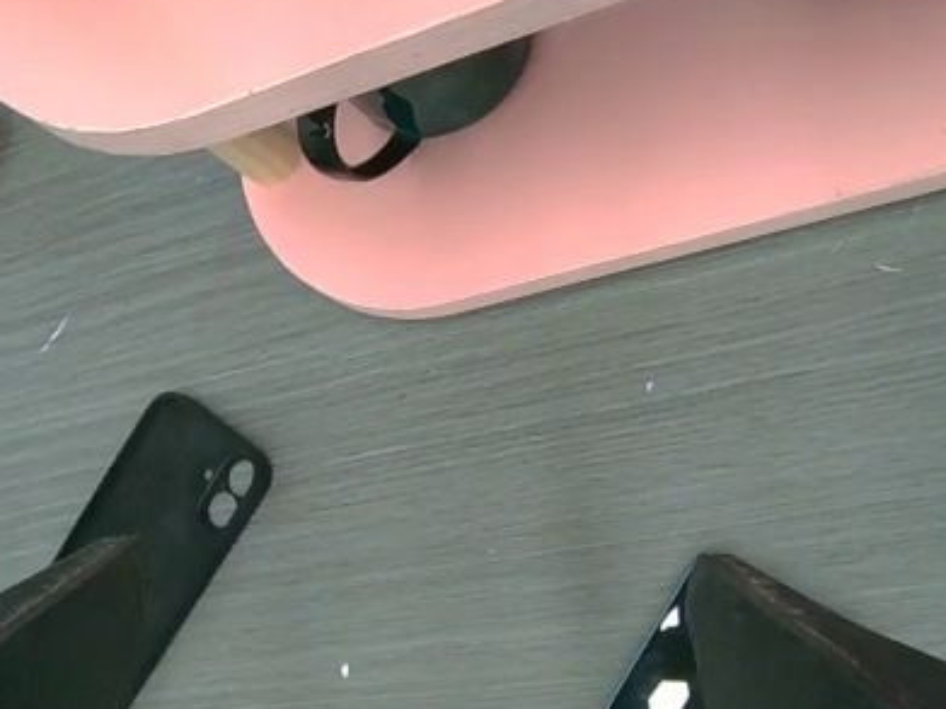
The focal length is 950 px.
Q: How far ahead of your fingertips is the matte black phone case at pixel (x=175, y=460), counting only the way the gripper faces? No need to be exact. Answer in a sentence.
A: Projected onto the approach axis, the distance from the fingertips to the matte black phone case at pixel (x=175, y=460) comes to 21 cm.
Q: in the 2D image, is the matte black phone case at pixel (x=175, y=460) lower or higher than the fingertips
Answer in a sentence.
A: In the 2D image, the matte black phone case at pixel (x=175, y=460) appears higher than the fingertips.
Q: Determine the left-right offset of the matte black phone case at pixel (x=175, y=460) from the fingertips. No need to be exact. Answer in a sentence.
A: The arm's lateral step to align the jaws with the matte black phone case at pixel (x=175, y=460) is 12 cm left.
